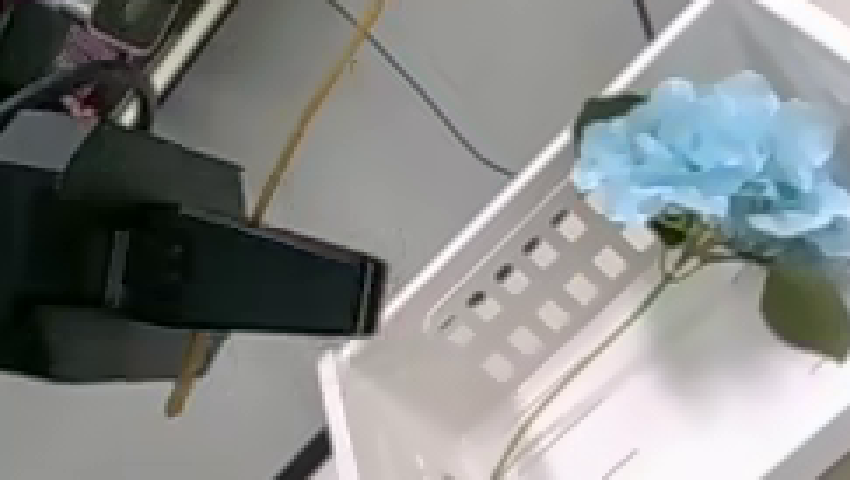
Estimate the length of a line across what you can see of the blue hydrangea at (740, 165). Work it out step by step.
Actual size ≈ 13.6 cm
Opposite edges: (579, 157), (830, 170)
Size in pixels = √((830 − 579)² + (170 − 157)²) = 251 px
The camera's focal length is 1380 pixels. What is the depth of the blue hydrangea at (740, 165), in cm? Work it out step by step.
Depth = focal length × actual size ÷ size in pixels = 1380 × 13.6 ÷ 251 = 74.8 cm
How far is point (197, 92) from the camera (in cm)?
232.6
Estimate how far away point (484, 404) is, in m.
0.923
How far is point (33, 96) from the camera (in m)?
0.342
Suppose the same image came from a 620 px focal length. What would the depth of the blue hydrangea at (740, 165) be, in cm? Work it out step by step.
Depth = focal length × actual size ÷ size in pixels = 620 × 13.6 ÷ 251 = 33.6 cm
